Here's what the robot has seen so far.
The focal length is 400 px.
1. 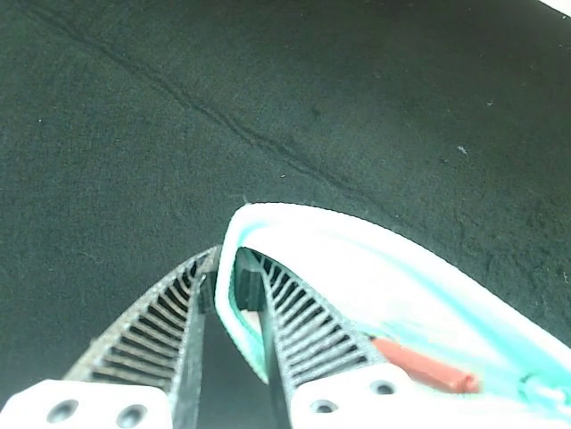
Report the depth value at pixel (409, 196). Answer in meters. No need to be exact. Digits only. 0.22
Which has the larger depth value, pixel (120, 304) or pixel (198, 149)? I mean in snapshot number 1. pixel (198, 149)
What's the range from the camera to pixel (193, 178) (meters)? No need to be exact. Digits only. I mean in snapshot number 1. 0.22
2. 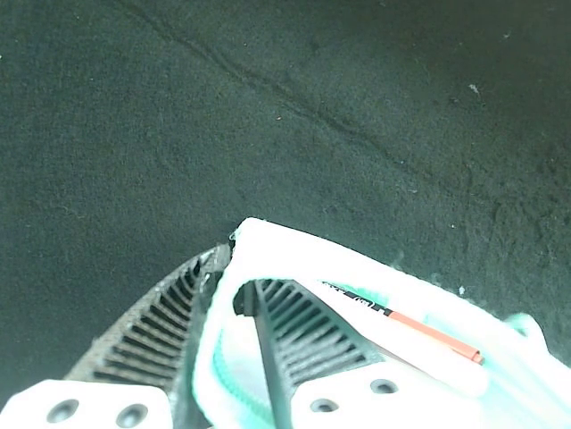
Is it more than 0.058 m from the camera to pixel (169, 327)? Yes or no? Yes
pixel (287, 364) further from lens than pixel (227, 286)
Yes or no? No
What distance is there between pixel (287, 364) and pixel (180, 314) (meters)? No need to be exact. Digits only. 0.03
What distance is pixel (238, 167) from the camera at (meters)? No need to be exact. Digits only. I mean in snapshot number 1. 0.22
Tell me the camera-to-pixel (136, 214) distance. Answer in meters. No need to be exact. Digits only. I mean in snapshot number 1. 0.21
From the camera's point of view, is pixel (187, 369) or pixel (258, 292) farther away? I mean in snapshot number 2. pixel (258, 292)
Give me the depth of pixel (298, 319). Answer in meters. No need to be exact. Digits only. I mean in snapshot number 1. 0.10
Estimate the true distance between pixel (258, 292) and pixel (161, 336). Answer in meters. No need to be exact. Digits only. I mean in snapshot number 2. 0.03
